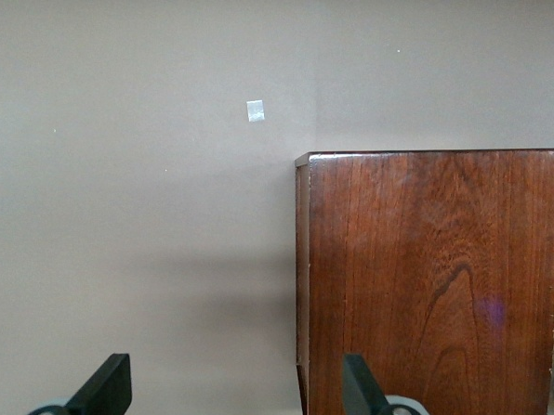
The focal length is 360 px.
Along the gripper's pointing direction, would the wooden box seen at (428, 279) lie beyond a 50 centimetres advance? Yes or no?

no

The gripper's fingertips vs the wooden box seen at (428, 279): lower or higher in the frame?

In the frame, the gripper's fingertips appear lower than the wooden box seen at (428, 279).

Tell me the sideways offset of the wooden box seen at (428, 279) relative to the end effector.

From here, 18.3 centimetres right.

